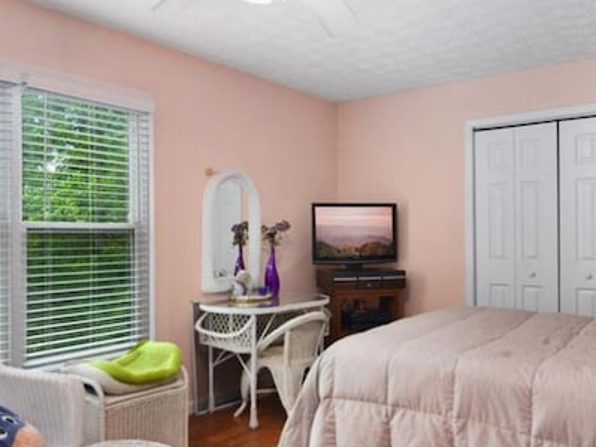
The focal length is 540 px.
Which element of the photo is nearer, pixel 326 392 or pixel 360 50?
pixel 326 392

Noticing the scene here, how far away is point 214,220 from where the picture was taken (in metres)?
3.80

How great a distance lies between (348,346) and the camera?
248 centimetres

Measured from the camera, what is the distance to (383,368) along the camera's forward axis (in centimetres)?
230

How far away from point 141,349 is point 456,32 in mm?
2600

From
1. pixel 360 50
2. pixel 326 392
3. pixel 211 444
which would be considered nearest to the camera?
pixel 326 392

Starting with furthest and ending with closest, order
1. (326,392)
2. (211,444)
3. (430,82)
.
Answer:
(430,82) → (211,444) → (326,392)

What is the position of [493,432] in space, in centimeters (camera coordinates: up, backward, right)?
(-79, -204, 73)

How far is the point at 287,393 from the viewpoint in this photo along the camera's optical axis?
10.7ft

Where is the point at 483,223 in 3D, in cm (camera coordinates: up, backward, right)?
(-1, -435, 145)

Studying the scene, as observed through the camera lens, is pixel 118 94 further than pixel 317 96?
No

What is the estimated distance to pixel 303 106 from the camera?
4.70 meters

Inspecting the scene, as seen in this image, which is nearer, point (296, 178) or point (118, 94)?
point (118, 94)

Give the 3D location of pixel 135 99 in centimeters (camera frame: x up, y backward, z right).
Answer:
(75, -326, -99)

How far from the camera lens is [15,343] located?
8.72 feet

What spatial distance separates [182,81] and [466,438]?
2745 mm

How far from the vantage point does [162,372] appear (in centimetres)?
264

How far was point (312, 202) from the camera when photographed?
4744mm

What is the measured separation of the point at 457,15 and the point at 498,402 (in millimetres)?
2103

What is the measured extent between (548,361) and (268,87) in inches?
117

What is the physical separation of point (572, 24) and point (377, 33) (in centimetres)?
110

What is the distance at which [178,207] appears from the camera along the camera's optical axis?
11.7ft

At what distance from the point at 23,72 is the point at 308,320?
211 cm
